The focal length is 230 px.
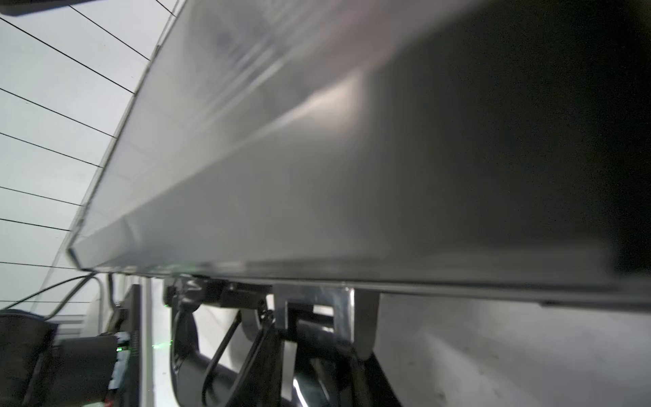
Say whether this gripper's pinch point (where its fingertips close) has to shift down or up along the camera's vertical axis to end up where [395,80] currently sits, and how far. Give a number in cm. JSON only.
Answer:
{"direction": "up", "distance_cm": 6.9}

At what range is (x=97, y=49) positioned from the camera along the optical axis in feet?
1.15

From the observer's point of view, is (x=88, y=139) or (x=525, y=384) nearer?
(x=525, y=384)

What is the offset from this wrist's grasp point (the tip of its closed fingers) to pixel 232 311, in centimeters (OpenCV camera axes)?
(-7.2, 3.4, 9.4)

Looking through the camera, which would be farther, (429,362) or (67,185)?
(67,185)

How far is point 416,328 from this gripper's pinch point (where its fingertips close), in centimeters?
4.1

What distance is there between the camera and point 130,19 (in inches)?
14.02

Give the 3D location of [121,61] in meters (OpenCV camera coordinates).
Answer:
(-0.319, -0.212, 0.369)

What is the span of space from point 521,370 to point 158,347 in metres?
0.34

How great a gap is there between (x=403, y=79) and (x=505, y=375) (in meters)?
0.10

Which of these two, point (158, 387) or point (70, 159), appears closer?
point (158, 387)

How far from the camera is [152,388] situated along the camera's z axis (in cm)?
24.7

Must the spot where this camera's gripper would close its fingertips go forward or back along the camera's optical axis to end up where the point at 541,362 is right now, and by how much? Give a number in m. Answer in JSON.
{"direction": "back", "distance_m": 0.024}

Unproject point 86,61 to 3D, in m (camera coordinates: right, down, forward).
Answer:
(-0.356, -0.202, 0.350)

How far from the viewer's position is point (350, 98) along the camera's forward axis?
40mm

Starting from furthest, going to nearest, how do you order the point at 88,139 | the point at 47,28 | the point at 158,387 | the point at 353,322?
1. the point at 88,139
2. the point at 47,28
3. the point at 158,387
4. the point at 353,322

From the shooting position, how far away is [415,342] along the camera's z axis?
0.10 meters

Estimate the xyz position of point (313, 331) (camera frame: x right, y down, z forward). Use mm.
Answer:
(-2, 40, 76)

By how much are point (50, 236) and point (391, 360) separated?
63.4 centimetres

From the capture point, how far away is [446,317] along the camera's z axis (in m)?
0.09

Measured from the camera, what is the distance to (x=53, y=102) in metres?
0.35

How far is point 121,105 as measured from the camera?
1.283ft

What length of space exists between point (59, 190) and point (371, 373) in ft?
1.95

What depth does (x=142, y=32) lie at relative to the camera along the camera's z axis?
0.37 m

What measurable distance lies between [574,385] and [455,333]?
0.101 feet

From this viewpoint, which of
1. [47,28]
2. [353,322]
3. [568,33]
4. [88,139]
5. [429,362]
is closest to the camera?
[568,33]

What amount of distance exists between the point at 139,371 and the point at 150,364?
11mm
